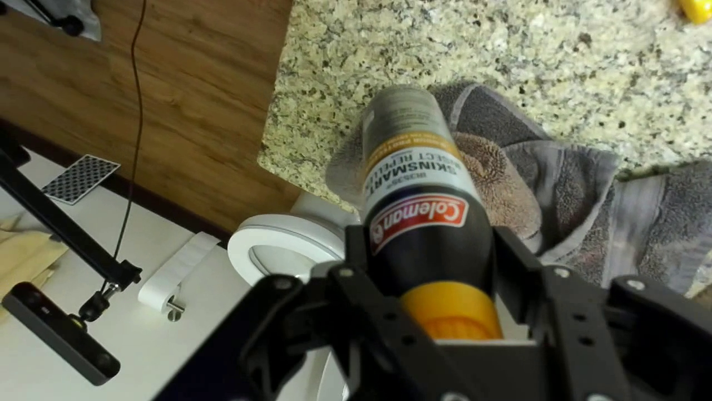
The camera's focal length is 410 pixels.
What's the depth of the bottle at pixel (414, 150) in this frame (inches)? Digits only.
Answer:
6.8
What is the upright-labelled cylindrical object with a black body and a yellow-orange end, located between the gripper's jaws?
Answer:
It is a container of Coleman SkinSmart insect repellent.
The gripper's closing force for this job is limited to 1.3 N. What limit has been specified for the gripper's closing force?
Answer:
1.3 N
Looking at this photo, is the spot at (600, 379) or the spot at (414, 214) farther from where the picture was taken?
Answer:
spot at (414, 214)
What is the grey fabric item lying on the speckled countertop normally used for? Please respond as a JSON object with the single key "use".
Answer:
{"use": "drying or wiping things"}
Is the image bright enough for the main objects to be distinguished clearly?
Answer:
Yes, the scene is lit well enough for the main objects to be distinguished clearly.
